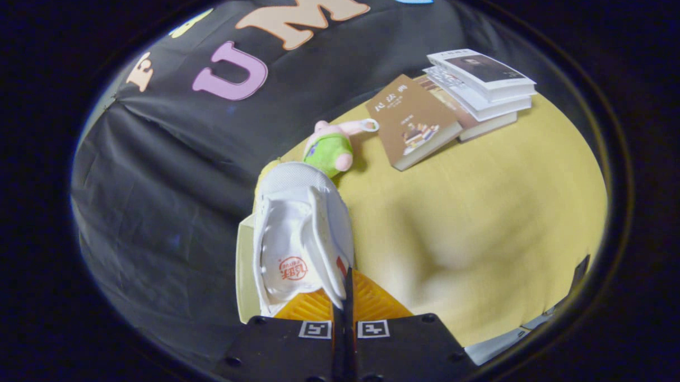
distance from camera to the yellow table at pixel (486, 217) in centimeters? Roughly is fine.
23 cm
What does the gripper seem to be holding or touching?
It seems to be touching a white item, possibly a bag, with a round red print on it.
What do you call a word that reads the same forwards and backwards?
It is called a palindrome.
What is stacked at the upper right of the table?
It is a pile of books.
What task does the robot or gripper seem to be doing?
Handling a white bag
